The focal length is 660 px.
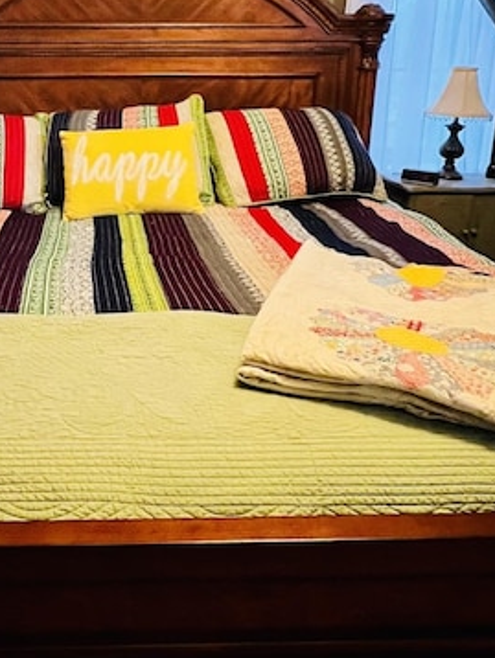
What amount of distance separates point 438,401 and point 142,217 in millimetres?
1258

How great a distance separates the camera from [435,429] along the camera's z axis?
106 centimetres

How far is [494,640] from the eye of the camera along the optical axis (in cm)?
105

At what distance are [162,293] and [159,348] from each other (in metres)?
0.36

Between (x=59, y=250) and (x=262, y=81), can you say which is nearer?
(x=59, y=250)

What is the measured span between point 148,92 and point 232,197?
0.66m

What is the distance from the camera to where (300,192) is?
92.0 inches

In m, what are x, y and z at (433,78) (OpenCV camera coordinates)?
(0.79, -1.11, 2.94)

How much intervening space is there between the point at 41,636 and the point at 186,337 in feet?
1.70

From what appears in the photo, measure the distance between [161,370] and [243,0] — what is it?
1988 millimetres

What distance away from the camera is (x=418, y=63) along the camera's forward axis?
2.90 metres

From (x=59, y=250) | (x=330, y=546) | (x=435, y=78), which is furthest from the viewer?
(x=435, y=78)

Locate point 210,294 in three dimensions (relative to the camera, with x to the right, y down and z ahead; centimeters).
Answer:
(-9, -8, 151)

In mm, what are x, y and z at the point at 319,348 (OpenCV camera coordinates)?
(102, 20, 1095)

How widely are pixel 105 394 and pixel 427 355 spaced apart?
50 centimetres

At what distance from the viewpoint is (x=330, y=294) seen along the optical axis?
132 cm

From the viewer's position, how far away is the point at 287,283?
53.8 inches

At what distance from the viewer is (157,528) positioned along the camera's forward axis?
88 cm

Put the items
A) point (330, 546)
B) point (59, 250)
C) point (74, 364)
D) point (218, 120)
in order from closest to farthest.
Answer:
point (330, 546)
point (74, 364)
point (59, 250)
point (218, 120)

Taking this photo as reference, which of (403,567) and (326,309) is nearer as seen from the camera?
(403,567)

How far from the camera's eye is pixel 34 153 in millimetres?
2118

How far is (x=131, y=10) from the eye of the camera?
2423 mm
